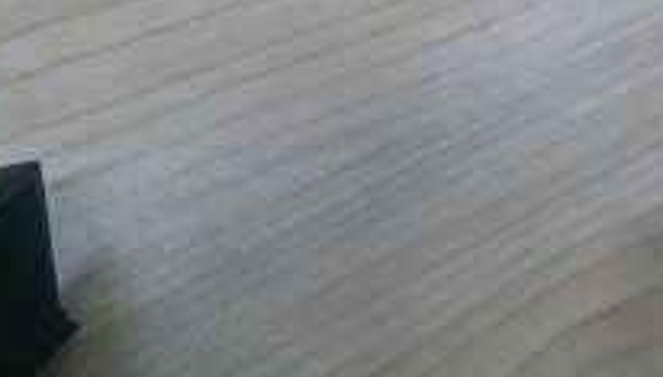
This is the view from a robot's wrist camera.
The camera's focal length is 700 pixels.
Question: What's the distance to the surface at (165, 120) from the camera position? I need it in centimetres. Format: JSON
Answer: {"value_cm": 11}

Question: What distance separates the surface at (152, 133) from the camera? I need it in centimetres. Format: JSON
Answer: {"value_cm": 11}

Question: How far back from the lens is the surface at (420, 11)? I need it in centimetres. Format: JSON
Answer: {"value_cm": 12}

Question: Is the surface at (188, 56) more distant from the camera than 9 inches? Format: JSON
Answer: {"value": false}

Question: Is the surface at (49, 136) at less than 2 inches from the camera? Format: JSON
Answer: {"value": false}

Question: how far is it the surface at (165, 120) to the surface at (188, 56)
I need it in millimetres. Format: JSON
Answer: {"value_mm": 12}

